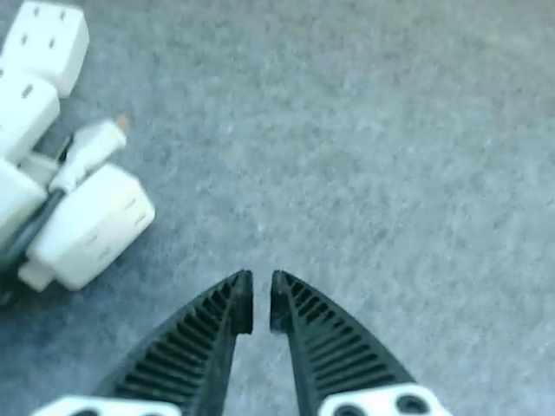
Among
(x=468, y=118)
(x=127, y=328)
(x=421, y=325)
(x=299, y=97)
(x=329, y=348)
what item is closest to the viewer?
(x=329, y=348)

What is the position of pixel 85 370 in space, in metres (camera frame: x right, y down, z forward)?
(-0.081, 0.065, 0.158)

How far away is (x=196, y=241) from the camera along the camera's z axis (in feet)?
0.613

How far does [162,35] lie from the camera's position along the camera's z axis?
22.5cm

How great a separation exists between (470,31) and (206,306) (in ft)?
0.987

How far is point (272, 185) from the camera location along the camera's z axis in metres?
0.207

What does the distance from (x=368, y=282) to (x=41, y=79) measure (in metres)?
0.182

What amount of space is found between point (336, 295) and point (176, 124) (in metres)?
0.122

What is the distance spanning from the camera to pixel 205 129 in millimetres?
211

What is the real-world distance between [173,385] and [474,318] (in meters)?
0.176

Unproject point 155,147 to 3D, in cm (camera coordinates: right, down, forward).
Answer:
(-6.7, -3.1, 20.0)

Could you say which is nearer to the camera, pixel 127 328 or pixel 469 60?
pixel 127 328

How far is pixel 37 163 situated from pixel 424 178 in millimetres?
202

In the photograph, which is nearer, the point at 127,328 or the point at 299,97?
the point at 127,328

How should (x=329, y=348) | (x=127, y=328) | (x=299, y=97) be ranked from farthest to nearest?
(x=299, y=97)
(x=127, y=328)
(x=329, y=348)

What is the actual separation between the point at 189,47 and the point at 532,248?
23.5 cm

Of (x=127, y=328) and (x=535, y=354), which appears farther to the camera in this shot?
(x=535, y=354)

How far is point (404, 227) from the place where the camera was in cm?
21.7

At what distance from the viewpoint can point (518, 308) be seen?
216mm

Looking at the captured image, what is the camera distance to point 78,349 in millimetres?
159

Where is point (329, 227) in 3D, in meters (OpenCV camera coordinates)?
(0.022, 0.010, 0.206)

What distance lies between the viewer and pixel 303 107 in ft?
0.763

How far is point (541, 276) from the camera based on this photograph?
0.229 metres
